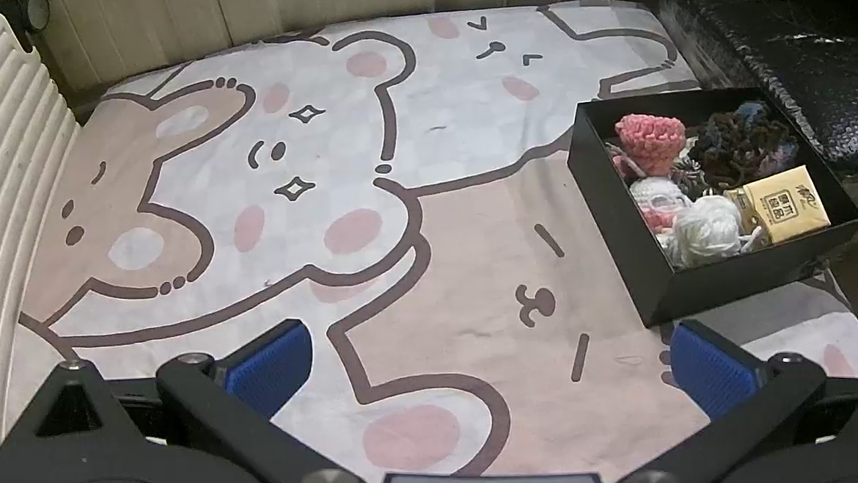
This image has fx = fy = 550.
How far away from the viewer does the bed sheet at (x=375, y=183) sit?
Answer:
47.3cm
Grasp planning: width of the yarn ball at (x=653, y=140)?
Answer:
4.8cm
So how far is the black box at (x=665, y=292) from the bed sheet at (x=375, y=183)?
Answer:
26.1cm
